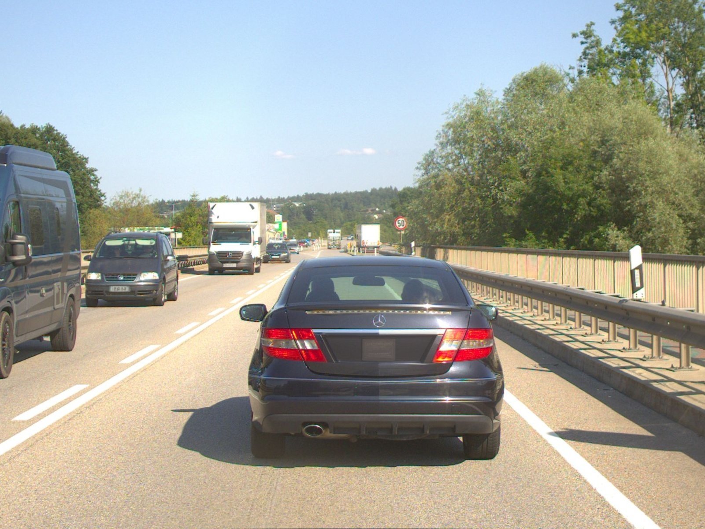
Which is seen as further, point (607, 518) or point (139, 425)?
point (139, 425)

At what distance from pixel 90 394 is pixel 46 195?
4212mm

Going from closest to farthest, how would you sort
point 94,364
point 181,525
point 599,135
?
point 181,525, point 94,364, point 599,135

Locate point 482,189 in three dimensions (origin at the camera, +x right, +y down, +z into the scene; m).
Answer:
(5.91, -3.40, 68.79)

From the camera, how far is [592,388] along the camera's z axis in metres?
15.3

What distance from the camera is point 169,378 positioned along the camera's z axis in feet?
53.7

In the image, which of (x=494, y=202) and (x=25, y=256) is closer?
(x=25, y=256)

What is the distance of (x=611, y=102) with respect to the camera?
71.8 metres

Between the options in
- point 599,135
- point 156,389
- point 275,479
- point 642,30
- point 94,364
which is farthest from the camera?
point 642,30

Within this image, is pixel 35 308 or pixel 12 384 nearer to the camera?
pixel 12 384

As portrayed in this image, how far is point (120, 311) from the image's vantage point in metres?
30.8

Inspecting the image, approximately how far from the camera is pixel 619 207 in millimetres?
57033

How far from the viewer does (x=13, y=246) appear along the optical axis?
1664 centimetres

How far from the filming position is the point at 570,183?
57046mm

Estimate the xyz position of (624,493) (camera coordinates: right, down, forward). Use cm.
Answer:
(163, 136, 906)

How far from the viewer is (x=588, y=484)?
366 inches

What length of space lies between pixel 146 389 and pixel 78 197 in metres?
5.83

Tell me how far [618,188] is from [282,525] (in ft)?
167

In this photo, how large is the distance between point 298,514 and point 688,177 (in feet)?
162

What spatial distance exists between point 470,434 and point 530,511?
2.58ft

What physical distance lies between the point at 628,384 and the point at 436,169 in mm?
54634

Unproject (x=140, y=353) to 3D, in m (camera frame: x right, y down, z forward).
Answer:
(-2.75, 1.15, 19.60)

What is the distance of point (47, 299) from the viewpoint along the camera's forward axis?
1794 centimetres
